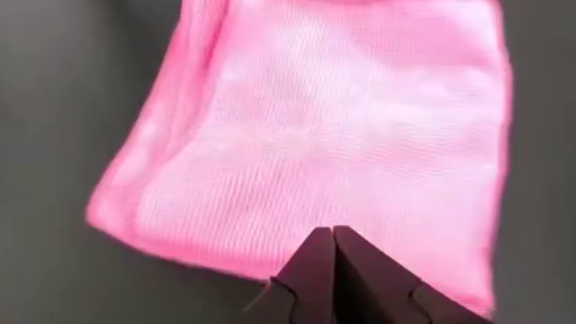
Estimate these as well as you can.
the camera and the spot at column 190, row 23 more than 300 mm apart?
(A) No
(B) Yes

A

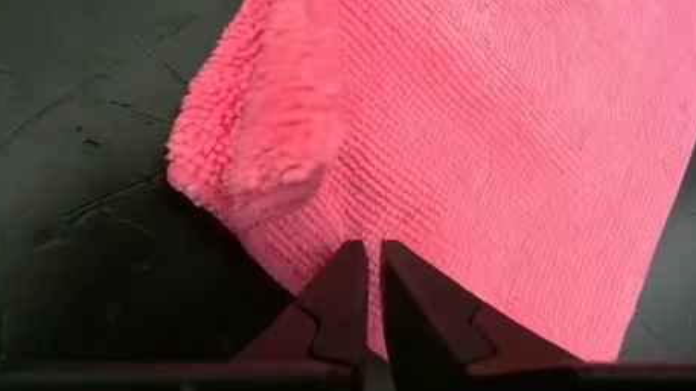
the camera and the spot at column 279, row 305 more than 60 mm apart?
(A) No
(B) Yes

B

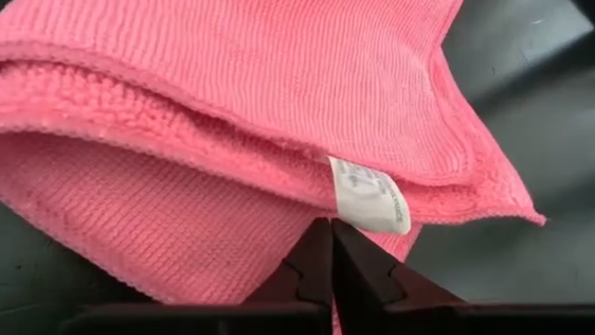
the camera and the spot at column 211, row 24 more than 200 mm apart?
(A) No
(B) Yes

A

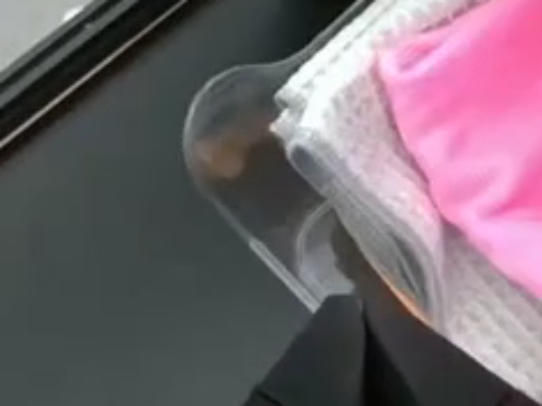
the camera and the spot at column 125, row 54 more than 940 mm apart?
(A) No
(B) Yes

A

